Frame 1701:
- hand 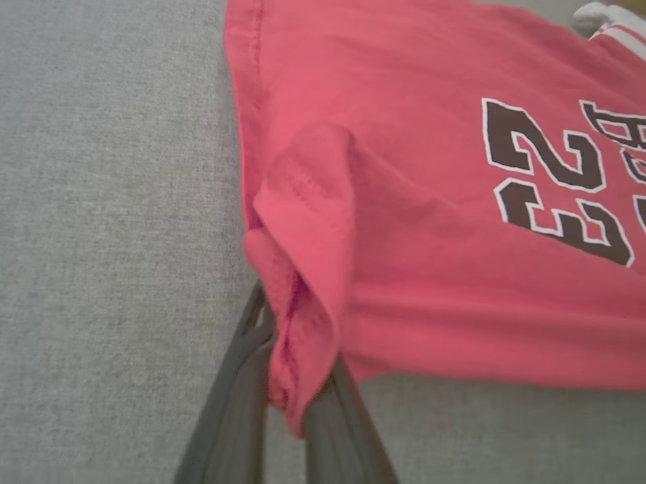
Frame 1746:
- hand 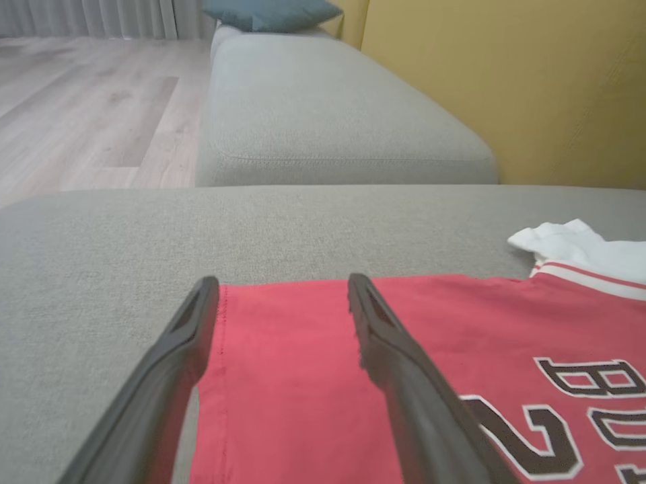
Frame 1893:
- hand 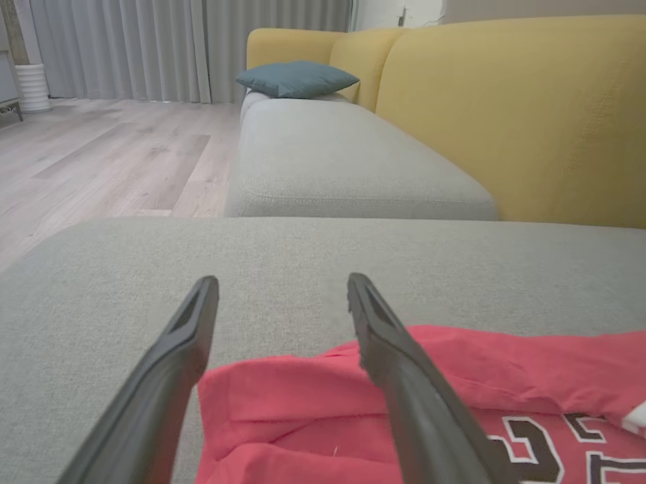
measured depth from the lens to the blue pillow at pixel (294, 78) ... 1.60 m
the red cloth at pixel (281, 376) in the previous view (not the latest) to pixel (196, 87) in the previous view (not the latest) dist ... 2.08 m
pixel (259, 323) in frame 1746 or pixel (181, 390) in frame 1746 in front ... Pixel (181, 390) in frame 1746
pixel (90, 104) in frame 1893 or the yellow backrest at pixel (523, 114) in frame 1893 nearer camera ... The yellow backrest at pixel (523, 114) in frame 1893
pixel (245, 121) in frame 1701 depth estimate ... 0.15 m
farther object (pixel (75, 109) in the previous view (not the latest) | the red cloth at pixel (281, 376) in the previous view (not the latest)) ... Pixel (75, 109) in the previous view (not the latest)
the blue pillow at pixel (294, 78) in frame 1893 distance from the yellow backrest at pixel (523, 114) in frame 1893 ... 1.16 m
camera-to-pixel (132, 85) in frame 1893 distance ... 3.21 m
